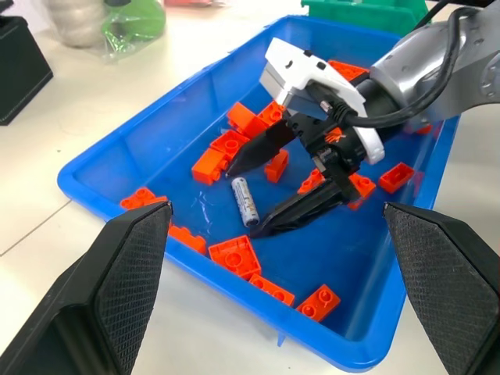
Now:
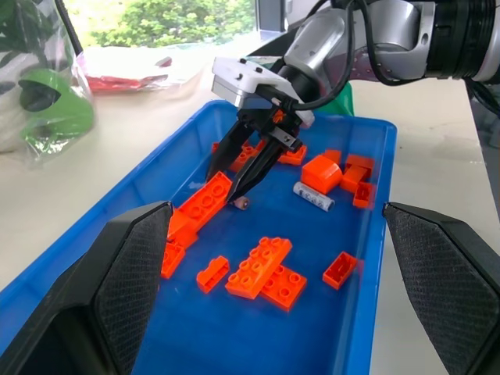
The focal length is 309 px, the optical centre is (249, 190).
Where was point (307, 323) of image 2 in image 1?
[357, 216]
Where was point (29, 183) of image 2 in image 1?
[105, 75]
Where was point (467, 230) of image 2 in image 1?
on the gripper
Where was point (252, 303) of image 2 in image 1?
hidden
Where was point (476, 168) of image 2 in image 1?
out of view
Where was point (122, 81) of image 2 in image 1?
out of view
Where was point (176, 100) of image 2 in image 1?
[244, 18]
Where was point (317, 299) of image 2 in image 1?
[369, 199]
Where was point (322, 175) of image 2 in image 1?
hidden
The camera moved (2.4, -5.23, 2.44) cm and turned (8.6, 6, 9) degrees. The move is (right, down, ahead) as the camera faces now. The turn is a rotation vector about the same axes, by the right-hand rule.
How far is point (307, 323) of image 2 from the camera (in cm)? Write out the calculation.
Same point in image 1: (357, 216)
Lens distortion: small
Corrected for the turn = (357, 216) rotated by (-8.6, -6, -9) degrees = (330, 247)
Parallax in y = 247 - 323 = -76 px
Pixels from centre = 247 - 190 = 57 px
Depth = (focal length * move down - pixels from centre * move ahead) / parallax = (309 * (-5.23) - 57 * 2.44) / (-76) = (-1616.07 - 139.08) / (-76) = -1755.15 / (-76) = 23.1 cm
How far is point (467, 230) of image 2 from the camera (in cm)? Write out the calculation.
Same point in image 1: it moves with the camera, so can't triangulate
Estimated depth ~ 7.3 cm
